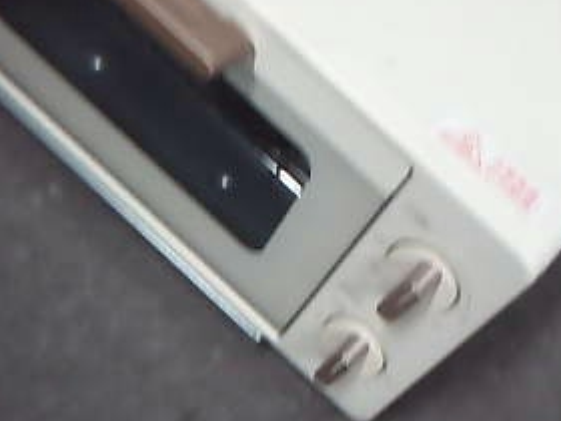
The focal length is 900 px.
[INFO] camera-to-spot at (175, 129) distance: 44.1 cm
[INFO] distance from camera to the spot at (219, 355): 50.0 cm
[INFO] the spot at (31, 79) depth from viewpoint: 50.1 cm
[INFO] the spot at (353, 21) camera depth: 36.9 cm
